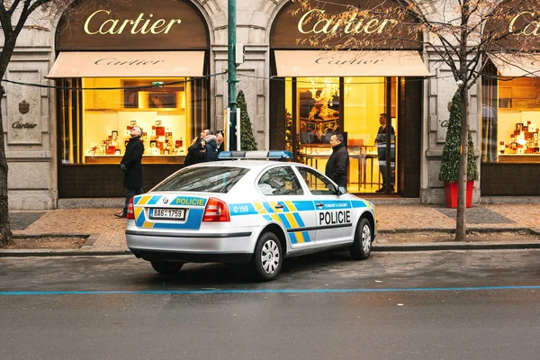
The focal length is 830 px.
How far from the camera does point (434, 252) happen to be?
12.5 metres

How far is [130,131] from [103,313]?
9.39m

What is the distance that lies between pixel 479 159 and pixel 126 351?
44.2 feet

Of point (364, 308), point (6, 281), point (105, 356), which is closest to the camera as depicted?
point (105, 356)

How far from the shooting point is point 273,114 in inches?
731

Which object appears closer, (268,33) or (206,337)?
(206,337)

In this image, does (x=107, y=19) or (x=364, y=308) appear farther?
(x=107, y=19)

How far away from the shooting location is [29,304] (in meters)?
8.37

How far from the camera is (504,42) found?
1797 centimetres

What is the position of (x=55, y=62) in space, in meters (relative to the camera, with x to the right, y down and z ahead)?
(-4.54, -2.48, 17.64)

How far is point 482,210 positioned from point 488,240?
3.94m

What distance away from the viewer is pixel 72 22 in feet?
59.2

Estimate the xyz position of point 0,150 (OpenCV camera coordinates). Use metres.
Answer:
(-4.18, -0.45, 12.93)

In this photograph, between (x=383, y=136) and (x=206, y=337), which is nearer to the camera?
(x=206, y=337)

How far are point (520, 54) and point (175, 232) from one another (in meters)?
7.50

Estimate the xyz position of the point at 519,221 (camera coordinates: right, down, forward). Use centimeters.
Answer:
(462, 77, 1543)

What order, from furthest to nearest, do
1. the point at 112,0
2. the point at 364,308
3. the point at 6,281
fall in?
the point at 112,0 > the point at 6,281 > the point at 364,308

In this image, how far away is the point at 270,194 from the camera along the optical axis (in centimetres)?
1002

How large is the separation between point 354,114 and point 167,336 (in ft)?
42.4

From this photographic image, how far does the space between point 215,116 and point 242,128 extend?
0.94 metres

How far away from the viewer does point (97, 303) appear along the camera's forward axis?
841 cm

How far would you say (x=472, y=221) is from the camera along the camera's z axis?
50.5 feet

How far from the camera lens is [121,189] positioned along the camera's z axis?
1834cm
